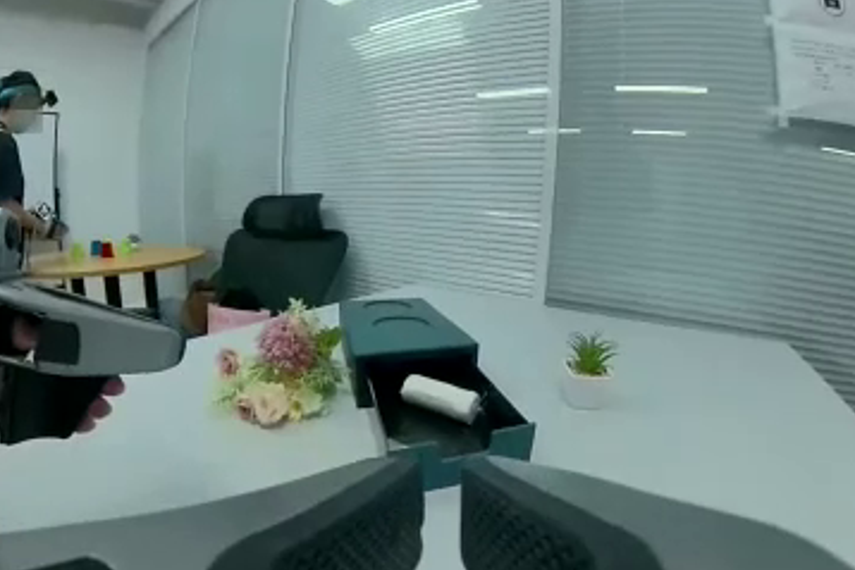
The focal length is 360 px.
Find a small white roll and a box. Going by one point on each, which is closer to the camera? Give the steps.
Small white roll: pixel (440, 397), depth ~ 37.6 cm
Box: pixel (392, 337), depth ~ 45.4 cm
Depths: 37.6 < 45.4
Closer to the camera: small white roll
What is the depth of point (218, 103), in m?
1.70
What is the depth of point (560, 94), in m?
0.85
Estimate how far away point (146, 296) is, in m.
1.77
